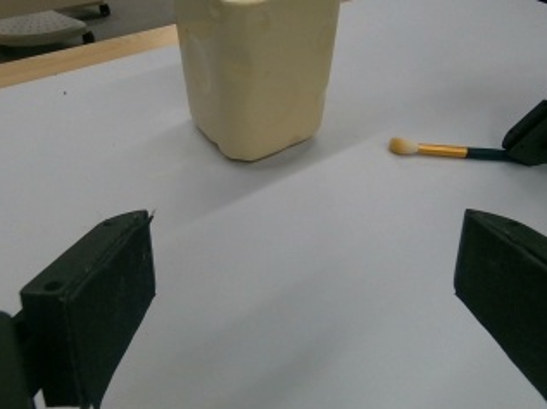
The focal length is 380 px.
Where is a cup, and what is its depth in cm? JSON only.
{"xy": [259, 73], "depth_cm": 21.0}
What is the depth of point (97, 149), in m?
0.273
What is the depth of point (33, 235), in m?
0.220
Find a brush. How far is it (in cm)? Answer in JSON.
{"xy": [452, 152], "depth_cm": 27.2}
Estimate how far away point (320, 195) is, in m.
0.246
